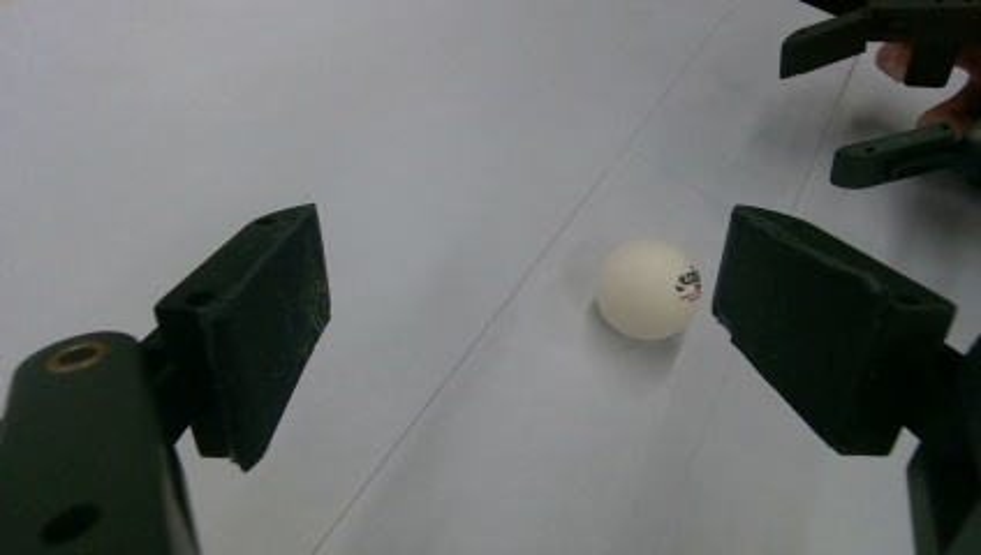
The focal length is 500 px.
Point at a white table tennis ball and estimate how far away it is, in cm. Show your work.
Pixel: (648, 287)
Endpoints: (598, 290), (699, 290)
Size in the image = 699 − 598 = 101 px
Physical size ≈ 3.7 cm
Depth = focal length × physical size / size in the image = 500 × 3.7 / 101 = 18.3 cm
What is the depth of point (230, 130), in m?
0.237
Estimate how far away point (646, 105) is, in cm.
29.8
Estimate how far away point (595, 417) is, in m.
0.189
